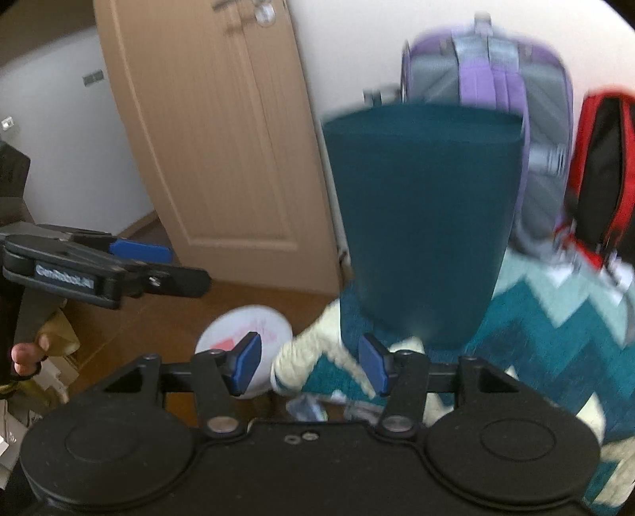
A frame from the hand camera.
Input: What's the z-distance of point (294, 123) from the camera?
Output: 71.9 cm
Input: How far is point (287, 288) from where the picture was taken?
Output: 115.2 cm
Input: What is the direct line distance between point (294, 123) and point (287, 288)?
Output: 63.4 cm
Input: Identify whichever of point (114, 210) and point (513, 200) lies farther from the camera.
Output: point (114, 210)
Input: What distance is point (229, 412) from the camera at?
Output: 6.1 cm
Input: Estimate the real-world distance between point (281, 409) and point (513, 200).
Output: 71.8 cm
